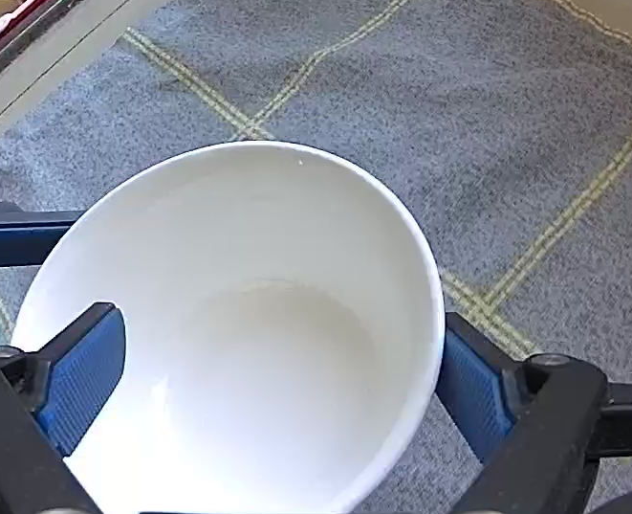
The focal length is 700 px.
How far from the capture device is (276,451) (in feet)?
0.511

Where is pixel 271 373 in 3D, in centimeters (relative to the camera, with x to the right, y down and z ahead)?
(-1.0, 2.7, 16.5)

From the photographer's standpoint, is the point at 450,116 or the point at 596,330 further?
the point at 450,116

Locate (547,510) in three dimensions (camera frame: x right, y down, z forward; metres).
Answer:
(0.023, 0.025, 0.064)

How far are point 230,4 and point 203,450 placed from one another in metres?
0.304

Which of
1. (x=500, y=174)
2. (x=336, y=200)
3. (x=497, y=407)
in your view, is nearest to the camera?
(x=497, y=407)

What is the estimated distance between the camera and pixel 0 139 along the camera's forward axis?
0.387 metres

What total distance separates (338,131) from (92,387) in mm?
238

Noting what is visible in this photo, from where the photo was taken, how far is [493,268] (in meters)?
0.279

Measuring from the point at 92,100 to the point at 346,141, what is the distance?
0.516 ft

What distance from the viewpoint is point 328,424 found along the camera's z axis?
15.4 centimetres

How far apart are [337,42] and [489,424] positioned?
0.292 metres

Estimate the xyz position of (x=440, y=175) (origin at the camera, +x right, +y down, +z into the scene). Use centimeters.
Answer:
(5.4, -3.4, 30.4)

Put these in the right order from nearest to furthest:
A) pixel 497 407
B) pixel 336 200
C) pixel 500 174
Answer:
1. pixel 497 407
2. pixel 336 200
3. pixel 500 174

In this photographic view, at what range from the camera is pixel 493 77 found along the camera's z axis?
12.58 inches

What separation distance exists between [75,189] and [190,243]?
0.212 m

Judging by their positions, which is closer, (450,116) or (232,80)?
(450,116)

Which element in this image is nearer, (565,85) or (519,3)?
(565,85)

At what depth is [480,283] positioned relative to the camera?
0.909ft

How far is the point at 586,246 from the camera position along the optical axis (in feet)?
0.897

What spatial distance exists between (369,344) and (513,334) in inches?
5.02

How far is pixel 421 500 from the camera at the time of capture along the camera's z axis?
0.246m

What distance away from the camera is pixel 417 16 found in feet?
1.173
